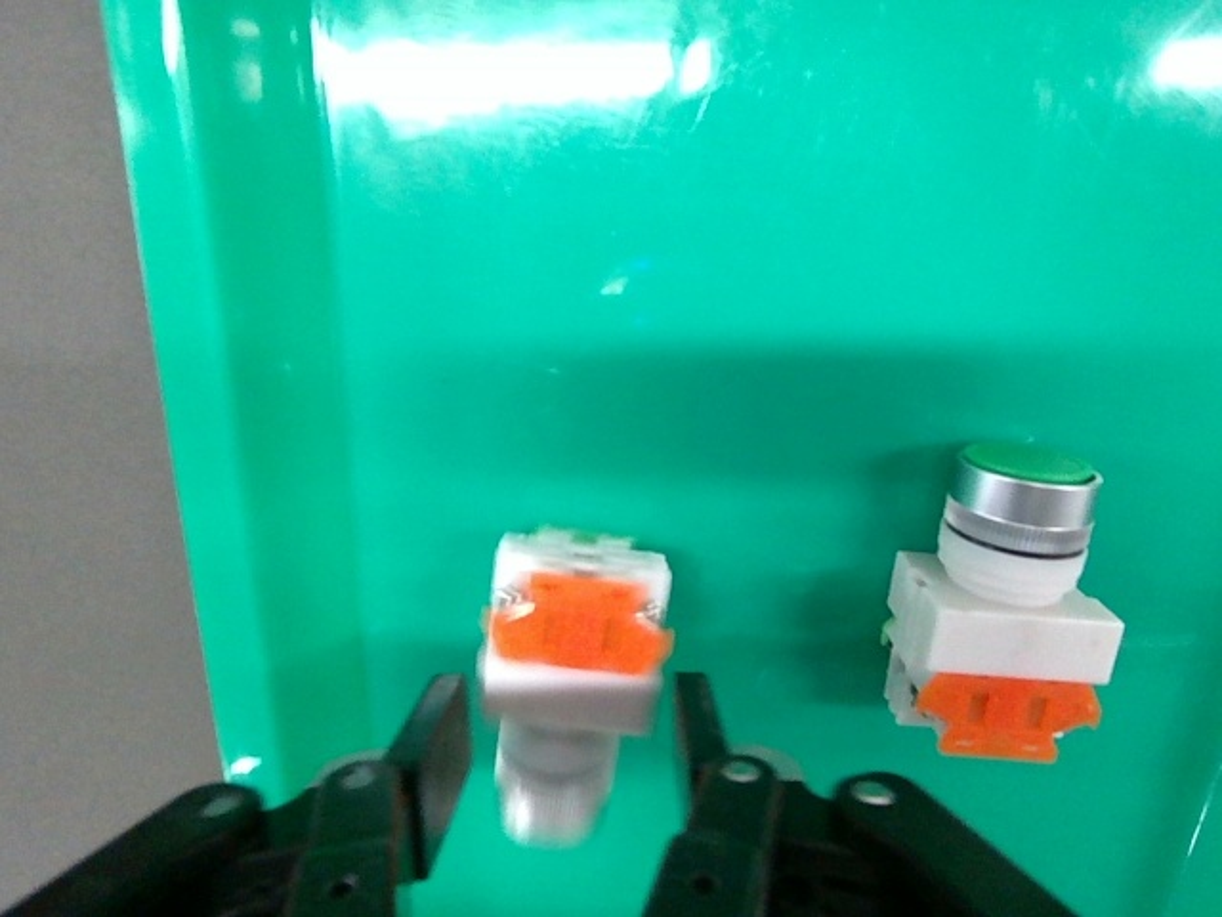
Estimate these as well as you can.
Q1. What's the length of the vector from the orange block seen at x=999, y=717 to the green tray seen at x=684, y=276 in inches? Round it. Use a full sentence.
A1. The vector from the orange block seen at x=999, y=717 to the green tray seen at x=684, y=276 has a length of 4 in.

